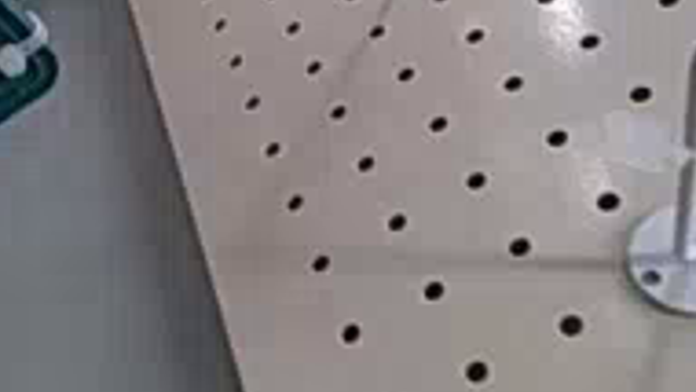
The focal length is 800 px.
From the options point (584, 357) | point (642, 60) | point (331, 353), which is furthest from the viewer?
point (642, 60)

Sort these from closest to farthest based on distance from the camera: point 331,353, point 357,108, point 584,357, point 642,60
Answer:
point 584,357, point 331,353, point 642,60, point 357,108

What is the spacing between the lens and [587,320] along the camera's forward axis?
0.760 feet

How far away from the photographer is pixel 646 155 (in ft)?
0.831

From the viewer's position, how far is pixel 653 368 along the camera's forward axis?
21.9 cm

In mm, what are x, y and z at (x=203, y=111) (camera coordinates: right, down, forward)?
(-62, -36, 333)

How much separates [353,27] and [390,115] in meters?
0.053

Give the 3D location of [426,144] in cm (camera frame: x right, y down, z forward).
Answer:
(2.6, -1.8, 28.3)

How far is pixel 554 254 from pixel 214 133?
14.6 cm

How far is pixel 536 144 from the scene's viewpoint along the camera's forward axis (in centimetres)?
26.7

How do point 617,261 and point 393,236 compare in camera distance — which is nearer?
point 617,261

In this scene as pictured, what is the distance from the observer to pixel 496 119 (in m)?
0.278

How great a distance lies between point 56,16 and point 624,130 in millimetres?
351

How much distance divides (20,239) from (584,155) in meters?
0.260

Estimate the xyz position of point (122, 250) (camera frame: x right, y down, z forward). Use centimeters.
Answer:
(-10.0, 2.4, 34.3)

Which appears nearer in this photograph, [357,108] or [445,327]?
[445,327]

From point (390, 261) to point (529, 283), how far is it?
0.044 meters

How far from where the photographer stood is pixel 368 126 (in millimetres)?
297

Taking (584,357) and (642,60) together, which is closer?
(584,357)

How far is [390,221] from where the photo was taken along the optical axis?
0.888 ft

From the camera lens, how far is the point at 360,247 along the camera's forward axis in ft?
0.881

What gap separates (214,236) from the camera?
29.4cm

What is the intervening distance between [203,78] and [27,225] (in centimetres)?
11.8
